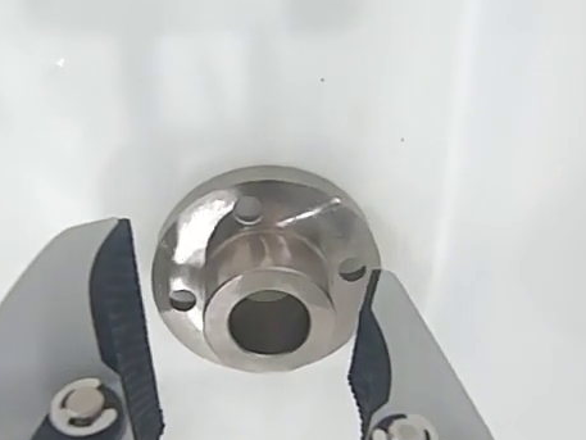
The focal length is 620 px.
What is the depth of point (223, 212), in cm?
13.9
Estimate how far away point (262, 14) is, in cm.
12.5
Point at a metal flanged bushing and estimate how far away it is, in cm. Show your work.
Location: (262, 264)
Edge pixels: (225, 364), (298, 172)
Size in pixels = √((298 - 225)² + (364 - 172)²) = 205 px
Real size ≈ 4.6 cm
Depth = focal length · real size / size in pixels = 620 · 4.6 / 205 = 13.9 cm
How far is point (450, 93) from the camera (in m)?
0.135
